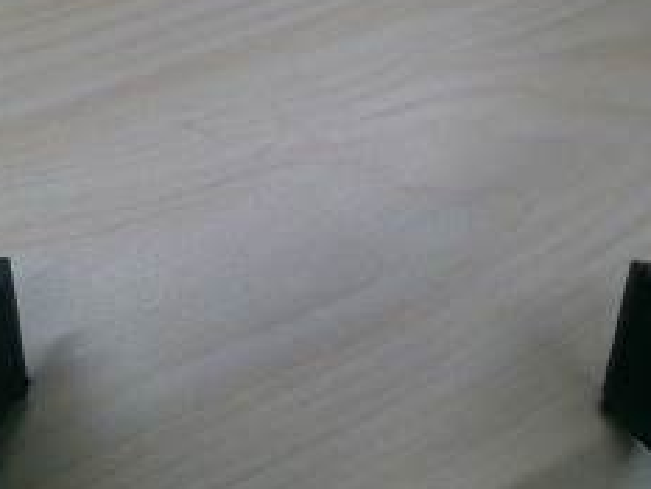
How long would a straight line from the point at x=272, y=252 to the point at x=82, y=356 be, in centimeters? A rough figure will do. 4
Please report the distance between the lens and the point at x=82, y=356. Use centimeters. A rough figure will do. 9
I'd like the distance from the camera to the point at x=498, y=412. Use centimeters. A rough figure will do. 10
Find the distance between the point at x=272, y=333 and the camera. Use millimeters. 100
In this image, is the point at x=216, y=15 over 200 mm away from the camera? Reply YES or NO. NO
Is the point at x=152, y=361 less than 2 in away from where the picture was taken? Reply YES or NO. NO
